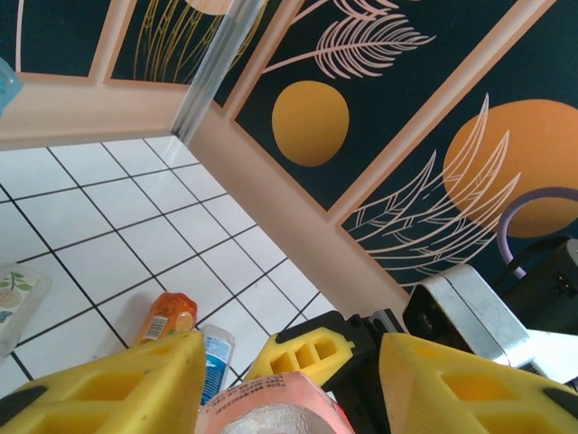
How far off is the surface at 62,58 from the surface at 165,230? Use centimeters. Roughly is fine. It comes to 31 cm.
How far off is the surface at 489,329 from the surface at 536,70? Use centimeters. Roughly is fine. It comes to 58 cm.
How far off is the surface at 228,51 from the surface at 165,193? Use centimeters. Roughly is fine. It comes to 35 cm.
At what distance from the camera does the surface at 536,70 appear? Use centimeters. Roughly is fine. 55 cm.
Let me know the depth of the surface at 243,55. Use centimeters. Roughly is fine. Around 78 cm.
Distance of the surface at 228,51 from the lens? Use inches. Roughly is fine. It's roughly 31 in from the lens.
